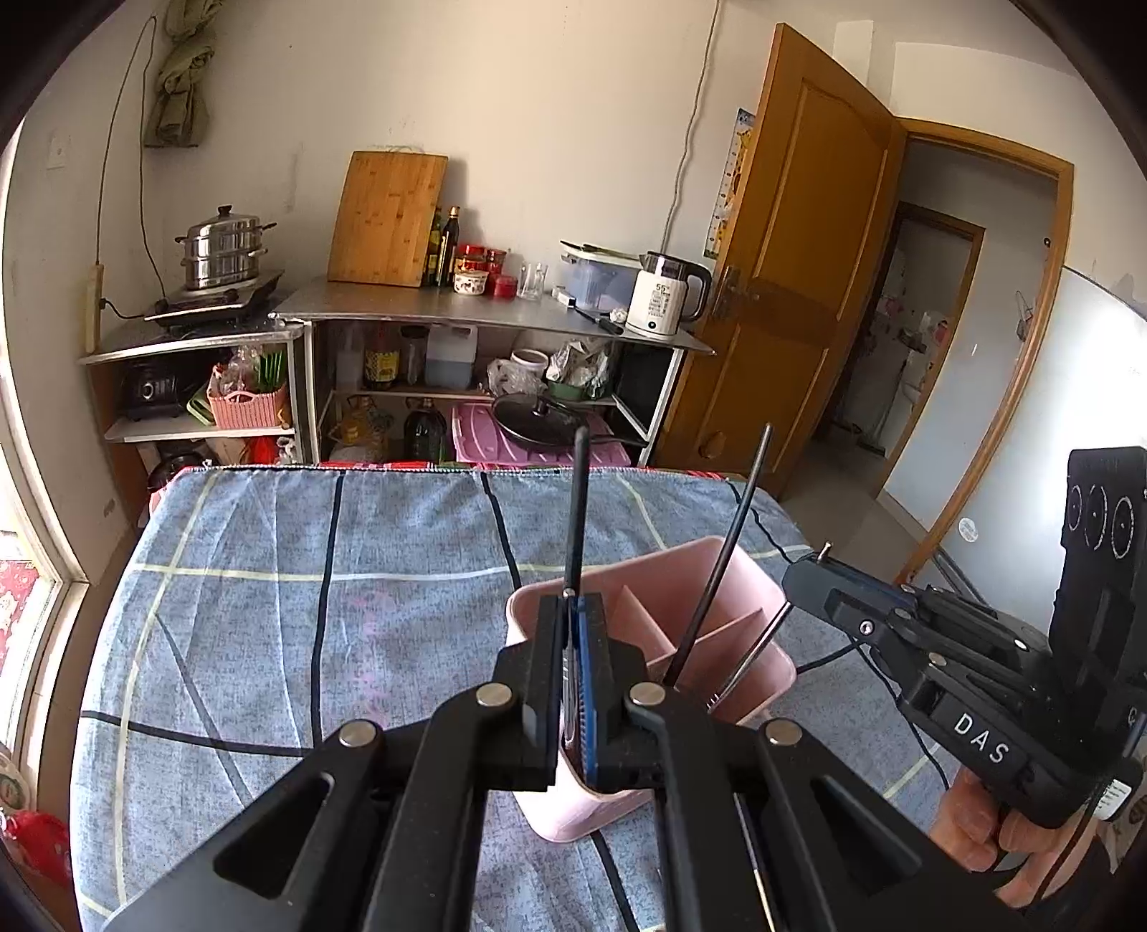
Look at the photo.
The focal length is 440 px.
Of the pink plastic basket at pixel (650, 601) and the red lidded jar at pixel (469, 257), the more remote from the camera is the red lidded jar.
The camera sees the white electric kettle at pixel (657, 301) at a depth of 108 centimetres.
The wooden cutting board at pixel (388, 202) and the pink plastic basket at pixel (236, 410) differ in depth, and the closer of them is the pink plastic basket.
